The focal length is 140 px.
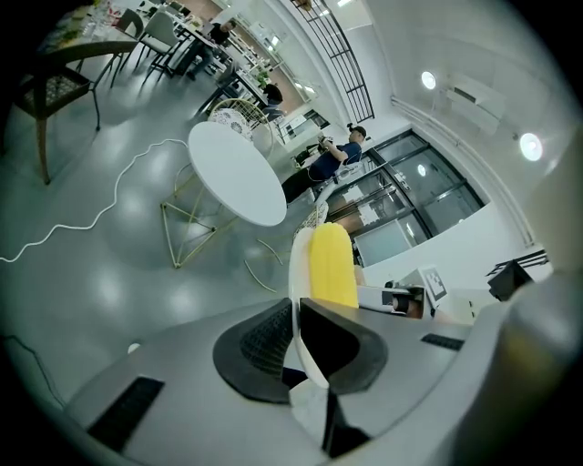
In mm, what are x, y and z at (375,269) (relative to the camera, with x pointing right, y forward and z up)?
(1825, 2730, -844)

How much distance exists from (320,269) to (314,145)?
5.35 m

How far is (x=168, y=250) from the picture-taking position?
0.64 meters

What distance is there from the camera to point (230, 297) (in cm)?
85.8

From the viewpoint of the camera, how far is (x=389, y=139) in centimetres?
372.4

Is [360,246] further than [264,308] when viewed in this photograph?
Yes

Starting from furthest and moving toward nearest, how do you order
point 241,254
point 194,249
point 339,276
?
point 241,254
point 194,249
point 339,276

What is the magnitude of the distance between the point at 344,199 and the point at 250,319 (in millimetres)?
4512

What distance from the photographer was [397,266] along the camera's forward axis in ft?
8.22

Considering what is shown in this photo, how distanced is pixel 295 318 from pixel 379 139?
5.67 m

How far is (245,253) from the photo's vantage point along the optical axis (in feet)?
3.81

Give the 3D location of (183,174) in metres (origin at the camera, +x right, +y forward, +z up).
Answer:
(-0.882, 0.891, 0.465)

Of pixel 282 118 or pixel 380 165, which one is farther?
pixel 282 118

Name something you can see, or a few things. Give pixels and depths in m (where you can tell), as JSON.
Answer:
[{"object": "corn", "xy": [332, 267], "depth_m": 0.133}, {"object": "plate", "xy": [298, 272]}]

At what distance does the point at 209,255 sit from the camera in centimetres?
86.6

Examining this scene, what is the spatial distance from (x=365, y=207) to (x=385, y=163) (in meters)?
1.68

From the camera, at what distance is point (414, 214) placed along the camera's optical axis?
9.595 ft

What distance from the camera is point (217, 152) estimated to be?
0.38 meters
